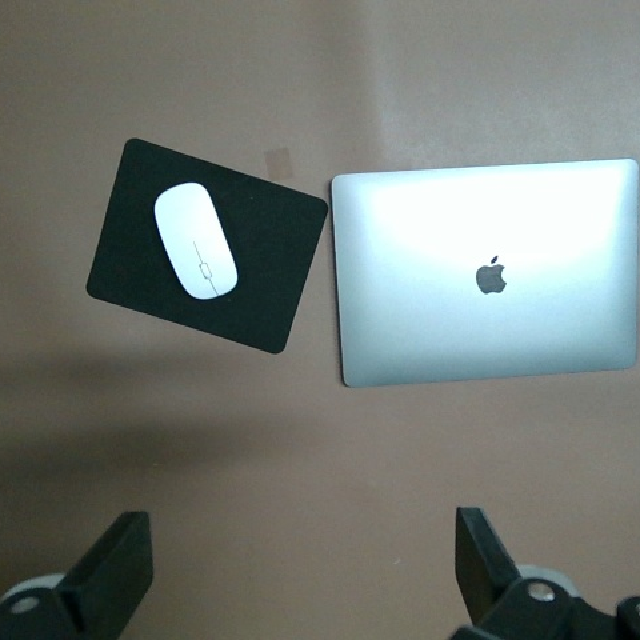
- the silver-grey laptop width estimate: 8.3 in
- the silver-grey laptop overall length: 11.8 in
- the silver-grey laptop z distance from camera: 20.2 in
